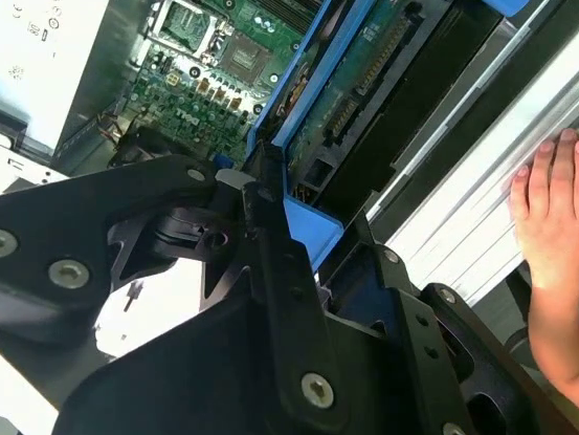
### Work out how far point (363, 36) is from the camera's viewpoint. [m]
0.127 meters

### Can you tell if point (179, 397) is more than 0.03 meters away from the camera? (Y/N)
Y

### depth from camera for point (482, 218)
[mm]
537 millimeters

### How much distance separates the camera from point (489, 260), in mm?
571 millimeters

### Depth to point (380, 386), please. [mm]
79 millimeters

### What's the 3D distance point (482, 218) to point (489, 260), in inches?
2.8 inches

